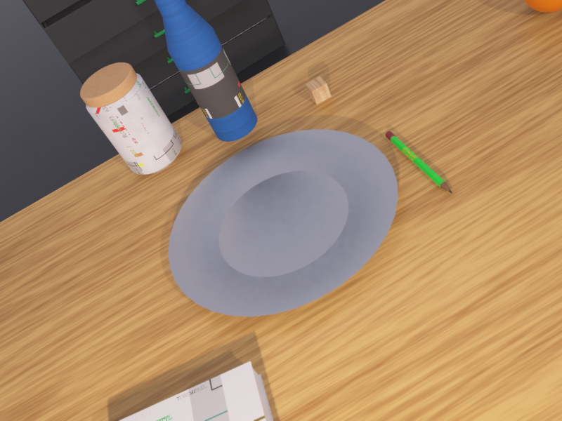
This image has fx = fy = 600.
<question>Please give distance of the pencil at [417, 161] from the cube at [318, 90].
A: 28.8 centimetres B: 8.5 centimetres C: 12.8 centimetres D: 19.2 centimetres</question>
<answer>D</answer>
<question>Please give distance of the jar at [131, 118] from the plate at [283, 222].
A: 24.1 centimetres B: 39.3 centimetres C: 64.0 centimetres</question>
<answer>A</answer>
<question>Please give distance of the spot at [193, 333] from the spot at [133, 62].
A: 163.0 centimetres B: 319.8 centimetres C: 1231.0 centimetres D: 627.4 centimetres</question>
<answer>A</answer>
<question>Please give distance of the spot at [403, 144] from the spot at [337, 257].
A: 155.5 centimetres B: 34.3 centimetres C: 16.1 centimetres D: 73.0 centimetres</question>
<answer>C</answer>
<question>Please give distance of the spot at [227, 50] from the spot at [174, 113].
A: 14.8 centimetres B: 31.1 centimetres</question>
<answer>B</answer>
